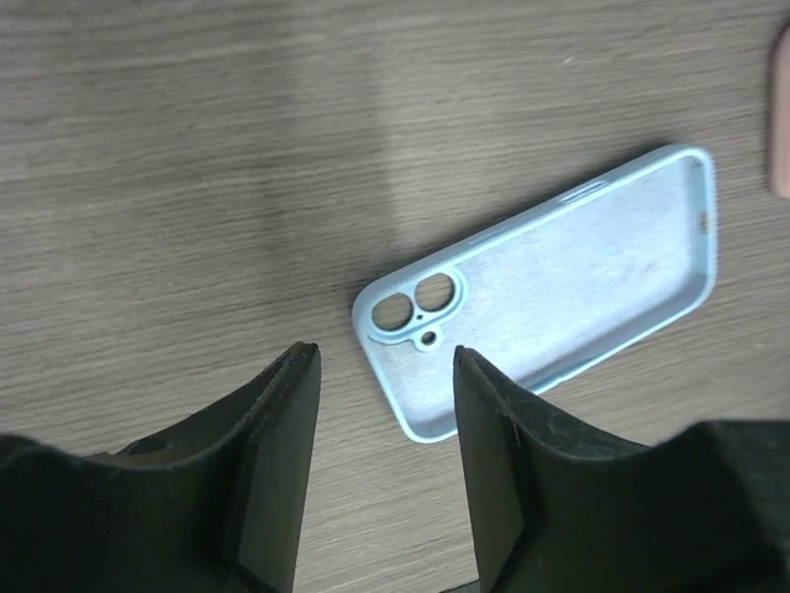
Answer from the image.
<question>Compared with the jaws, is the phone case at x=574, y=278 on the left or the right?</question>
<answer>Right.</answer>
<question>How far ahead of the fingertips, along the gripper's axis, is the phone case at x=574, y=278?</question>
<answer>52 millimeters.</answer>
